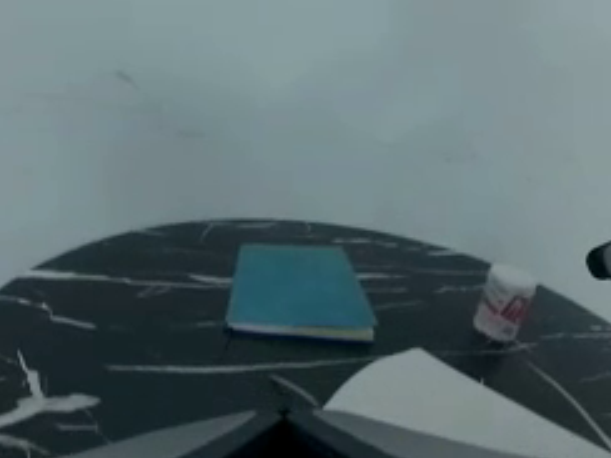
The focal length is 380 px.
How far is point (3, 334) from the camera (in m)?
0.290
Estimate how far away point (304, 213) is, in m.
0.828
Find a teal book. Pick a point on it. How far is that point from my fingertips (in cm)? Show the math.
Where the fingertips would meet: pixel (316, 404), depth ≈ 11.0 cm
Teal book: pixel (304, 291), depth ≈ 43.3 cm
Forward = object depth - fingertip depth = 43.3 - 11.0 = 32.3 cm
Right of the fingertips ≈ 0.7 cm
Down from the fingertips ≈ 1.7 cm
Straight-line distance = √(forward² + right² + down²) = √(32.3² + 0.7² + 1.7²) = 32.4 cm
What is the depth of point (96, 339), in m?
0.314
